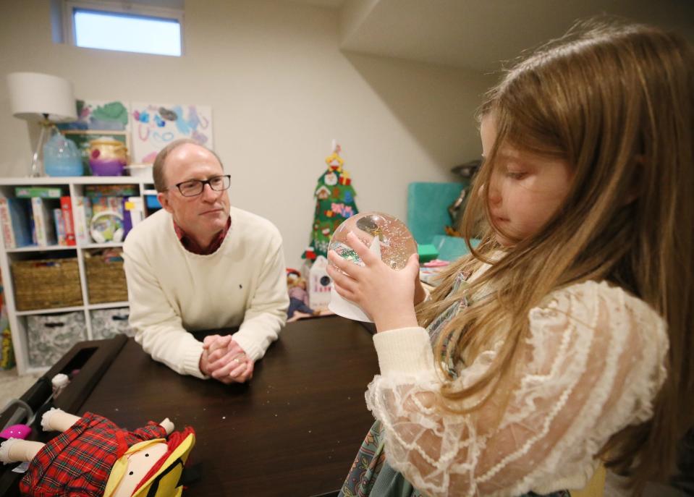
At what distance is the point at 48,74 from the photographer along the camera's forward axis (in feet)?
7.75

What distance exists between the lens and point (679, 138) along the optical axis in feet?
1.26

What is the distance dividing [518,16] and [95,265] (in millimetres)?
3272

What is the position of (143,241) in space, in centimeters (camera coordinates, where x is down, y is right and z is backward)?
(-3, -81, -133)

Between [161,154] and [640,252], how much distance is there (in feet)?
5.03

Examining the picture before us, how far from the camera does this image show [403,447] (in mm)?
433

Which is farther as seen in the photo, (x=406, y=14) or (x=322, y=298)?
(x=322, y=298)

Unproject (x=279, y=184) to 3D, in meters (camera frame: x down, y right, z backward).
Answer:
(-0.56, -0.60, -2.98)

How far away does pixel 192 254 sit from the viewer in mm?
1345

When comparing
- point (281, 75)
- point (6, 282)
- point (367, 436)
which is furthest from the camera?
point (281, 75)

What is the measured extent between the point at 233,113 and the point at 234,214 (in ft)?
5.49

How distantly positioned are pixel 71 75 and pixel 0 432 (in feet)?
8.79

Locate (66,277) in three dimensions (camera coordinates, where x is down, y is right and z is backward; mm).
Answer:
(192, -1859, -2230)

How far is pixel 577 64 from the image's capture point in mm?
427

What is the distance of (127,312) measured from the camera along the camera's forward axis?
7.75ft

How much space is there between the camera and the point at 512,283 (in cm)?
49

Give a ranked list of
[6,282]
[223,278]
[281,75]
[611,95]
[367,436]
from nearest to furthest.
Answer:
[611,95] < [367,436] < [223,278] < [6,282] < [281,75]

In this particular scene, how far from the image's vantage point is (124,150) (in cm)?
244

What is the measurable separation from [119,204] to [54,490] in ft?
7.11

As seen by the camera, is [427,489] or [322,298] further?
[322,298]

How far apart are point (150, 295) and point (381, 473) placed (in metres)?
1.11

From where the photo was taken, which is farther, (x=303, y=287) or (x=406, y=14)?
(x=303, y=287)

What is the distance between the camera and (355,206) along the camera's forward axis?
10.3 ft
